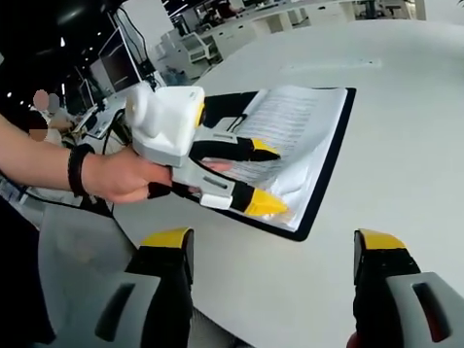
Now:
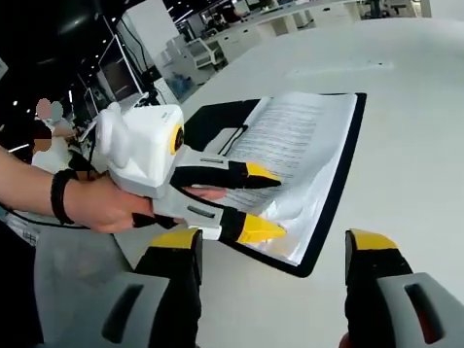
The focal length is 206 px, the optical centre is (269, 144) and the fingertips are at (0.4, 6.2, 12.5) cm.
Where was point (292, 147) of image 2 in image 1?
[288, 133]
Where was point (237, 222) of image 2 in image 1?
[246, 194]
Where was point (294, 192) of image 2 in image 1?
[292, 170]
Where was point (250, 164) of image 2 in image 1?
[255, 140]
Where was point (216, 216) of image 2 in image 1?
[228, 187]
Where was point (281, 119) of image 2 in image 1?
[278, 109]
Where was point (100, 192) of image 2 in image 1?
[121, 163]
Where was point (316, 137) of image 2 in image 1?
[310, 125]
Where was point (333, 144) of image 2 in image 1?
[325, 130]
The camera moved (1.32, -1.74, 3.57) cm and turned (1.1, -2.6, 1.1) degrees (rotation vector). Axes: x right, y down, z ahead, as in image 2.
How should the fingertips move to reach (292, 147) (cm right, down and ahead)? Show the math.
Same point in image 1: (288, 133)
Lens distortion: small
Corrected for the turn = (288, 133) rotated by (-1.1, 2.6, -1.1) degrees = (297, 136)
Shift in y = 136 - 147 = -11 px
Pixels from centre = 136 - 144 = -8 px
Depth = (focal length × move down - pixels from centre × move ahead) / shift = (206 × (-1.74) - (-8) × 3.57) / (-11) = (-358.44 - (-28.56)) / (-11) = -329.88 / (-11) = 30.0 cm
Right of the camera = (x - centre x) × depth / focal length = (292 - 269) × 30.0 / 206 = 3.3 cm
Down from the camera = (y - centre y) × depth / focal length = (147 - 144) × 30.0 / 206 = 0.4 cm
From the fingertips = (right, down, depth) - fingertips = (3.3, 0.4, 30.0) - (0.4, 6.2, 12.5) = (2.9, -5.8, 17.5) cm
Between the fingers? no
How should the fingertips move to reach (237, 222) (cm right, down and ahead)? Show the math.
Same point in image 1: (246, 194)
Lens distortion: too large to triangulate
Estimated depth ≈ 17.5 cm
Right of the camera ≈ -2.9 cm
Down from the camera ≈ 7.0 cm
From the fingertips = (right, down, depth) - fingertips = (-2.9, 7.0, 17.5) - (0.4, 6.2, 12.5) = (-3.3, 0.8, 5.0) cm
Between the fingers? no
